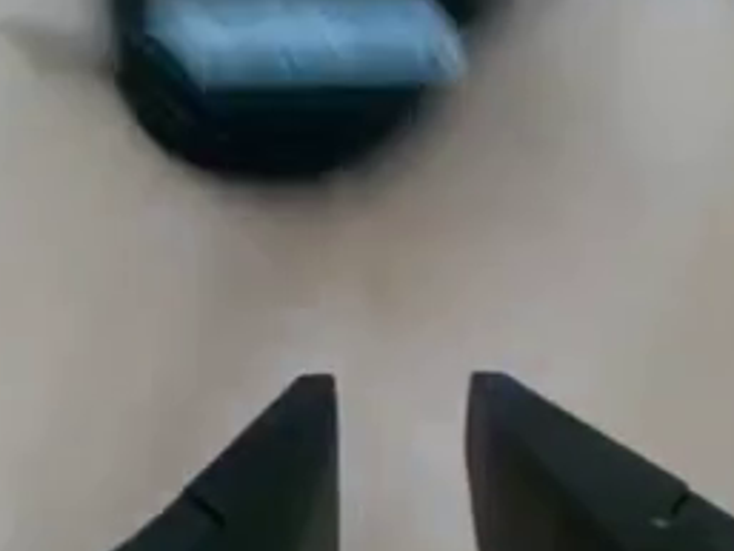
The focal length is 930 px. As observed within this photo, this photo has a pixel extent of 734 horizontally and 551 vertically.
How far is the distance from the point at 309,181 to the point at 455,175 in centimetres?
2.7

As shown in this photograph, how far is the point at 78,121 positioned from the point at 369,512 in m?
0.087

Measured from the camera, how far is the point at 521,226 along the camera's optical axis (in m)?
0.171

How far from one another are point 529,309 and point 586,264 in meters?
0.014

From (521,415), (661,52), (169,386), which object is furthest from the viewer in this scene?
(661,52)

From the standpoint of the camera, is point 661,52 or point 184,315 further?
point 661,52

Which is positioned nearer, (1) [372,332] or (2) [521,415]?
(2) [521,415]

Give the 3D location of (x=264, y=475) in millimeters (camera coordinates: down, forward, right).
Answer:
(17, 77, -9)

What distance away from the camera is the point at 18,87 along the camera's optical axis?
0.550 ft

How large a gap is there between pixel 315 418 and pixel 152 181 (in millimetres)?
88

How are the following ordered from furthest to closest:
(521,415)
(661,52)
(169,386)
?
(661,52) > (169,386) > (521,415)

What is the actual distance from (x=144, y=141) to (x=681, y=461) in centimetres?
11.1

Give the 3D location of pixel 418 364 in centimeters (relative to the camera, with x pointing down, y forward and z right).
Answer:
(1.5, 16.2, 0.9)

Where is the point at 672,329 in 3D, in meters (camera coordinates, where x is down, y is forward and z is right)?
(0.010, 0.169, 0.055)

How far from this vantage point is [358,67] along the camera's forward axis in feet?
0.465

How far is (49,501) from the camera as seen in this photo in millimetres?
147

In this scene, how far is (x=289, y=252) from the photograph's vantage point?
16.4cm

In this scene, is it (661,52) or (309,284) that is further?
(661,52)

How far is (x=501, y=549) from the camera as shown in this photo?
92mm

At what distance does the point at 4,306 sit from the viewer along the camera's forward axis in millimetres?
155

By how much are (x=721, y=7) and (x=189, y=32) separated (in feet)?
0.373

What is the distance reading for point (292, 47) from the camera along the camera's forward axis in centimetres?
14.0

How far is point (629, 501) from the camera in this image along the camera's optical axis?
7.4 centimetres
